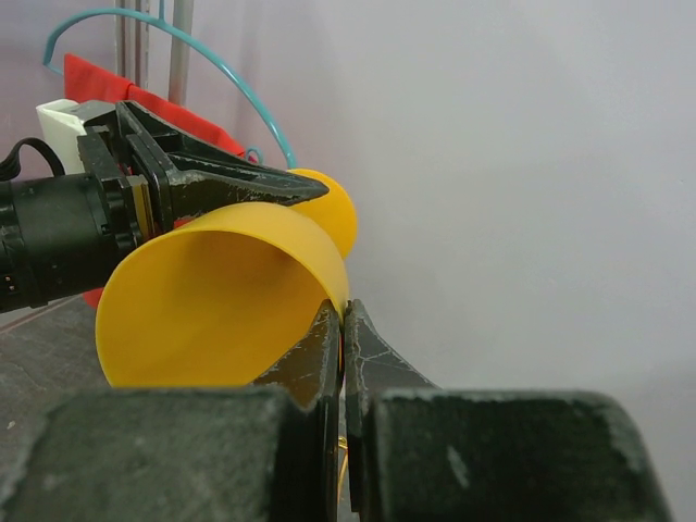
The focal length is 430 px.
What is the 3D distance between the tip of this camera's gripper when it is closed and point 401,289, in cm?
42.7

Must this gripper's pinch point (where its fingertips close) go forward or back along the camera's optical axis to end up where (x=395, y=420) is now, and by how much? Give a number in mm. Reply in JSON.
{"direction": "back", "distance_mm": 116}

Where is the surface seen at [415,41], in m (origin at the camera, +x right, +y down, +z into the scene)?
(0.072, -0.233, 0.447)

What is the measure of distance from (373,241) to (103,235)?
40.4 cm

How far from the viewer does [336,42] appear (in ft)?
1.608

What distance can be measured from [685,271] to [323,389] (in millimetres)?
472

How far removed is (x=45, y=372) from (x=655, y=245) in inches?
30.27

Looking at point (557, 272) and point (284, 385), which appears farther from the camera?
point (557, 272)

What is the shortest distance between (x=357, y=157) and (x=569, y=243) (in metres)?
0.263

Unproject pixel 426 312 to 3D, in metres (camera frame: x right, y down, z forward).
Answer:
(0.105, 0.067, 0.564)

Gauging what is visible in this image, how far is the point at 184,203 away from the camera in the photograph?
17.9cm

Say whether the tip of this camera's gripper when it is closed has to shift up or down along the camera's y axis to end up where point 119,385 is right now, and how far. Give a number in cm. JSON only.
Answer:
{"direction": "down", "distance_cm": 2.3}

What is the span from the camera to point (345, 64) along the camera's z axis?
494mm

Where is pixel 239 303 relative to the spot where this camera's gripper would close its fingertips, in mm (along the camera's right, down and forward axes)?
(-45, 1, 36)

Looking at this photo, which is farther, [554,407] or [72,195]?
[72,195]

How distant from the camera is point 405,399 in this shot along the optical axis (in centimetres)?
3.4

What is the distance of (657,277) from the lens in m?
0.421

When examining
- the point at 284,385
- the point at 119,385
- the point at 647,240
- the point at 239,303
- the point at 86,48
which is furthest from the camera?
the point at 86,48

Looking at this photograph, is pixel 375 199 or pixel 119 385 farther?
pixel 375 199

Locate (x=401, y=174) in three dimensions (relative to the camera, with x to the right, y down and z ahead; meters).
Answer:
(0.065, -0.105, 0.510)

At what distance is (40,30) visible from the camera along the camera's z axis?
54.2 cm

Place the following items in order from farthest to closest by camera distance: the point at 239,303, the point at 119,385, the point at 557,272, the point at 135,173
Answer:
the point at 557,272, the point at 135,173, the point at 239,303, the point at 119,385

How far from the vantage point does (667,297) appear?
0.424 m

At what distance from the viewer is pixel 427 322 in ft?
1.867

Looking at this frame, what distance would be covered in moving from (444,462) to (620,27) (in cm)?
45.7

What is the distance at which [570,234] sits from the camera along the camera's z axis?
443 millimetres

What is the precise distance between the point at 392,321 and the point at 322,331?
1.628 feet
